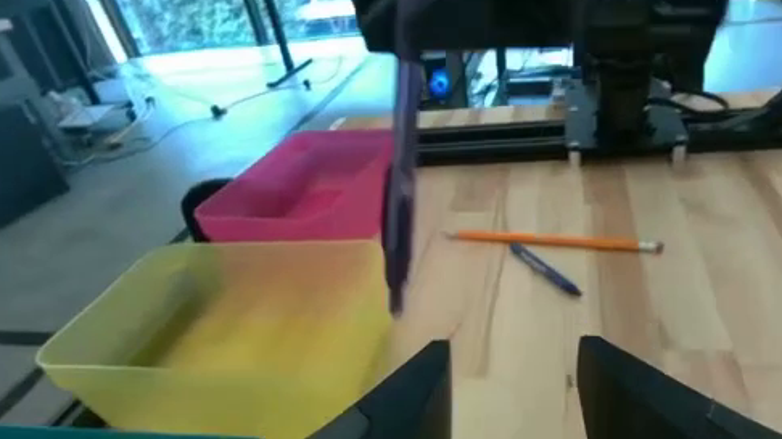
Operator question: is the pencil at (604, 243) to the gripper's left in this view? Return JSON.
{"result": false}
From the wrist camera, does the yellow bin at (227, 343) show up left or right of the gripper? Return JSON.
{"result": "left"}
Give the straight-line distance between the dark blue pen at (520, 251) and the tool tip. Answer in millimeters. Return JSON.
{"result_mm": 334}
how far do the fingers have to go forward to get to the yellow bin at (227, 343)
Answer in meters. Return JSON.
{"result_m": 0.252}
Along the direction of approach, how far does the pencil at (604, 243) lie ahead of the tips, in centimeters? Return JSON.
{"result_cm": 31.8}
